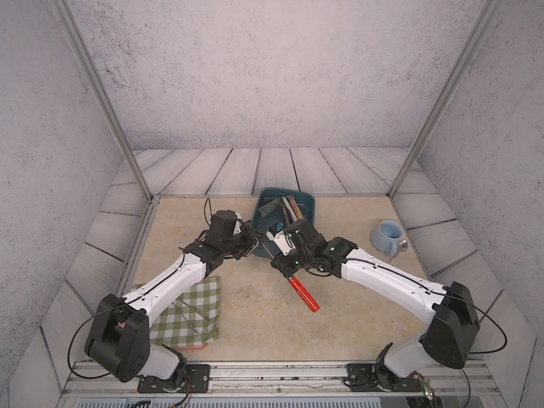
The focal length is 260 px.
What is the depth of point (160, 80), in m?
0.872
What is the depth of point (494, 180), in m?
0.731
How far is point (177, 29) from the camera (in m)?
0.766
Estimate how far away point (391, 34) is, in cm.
77.5
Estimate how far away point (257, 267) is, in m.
0.987
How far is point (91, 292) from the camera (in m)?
0.844
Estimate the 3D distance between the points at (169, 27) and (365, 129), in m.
0.764
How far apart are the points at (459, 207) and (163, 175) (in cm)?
116.4
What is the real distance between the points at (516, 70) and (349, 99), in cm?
42.8
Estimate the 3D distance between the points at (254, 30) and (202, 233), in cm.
62.4
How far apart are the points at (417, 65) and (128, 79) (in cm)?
95.8
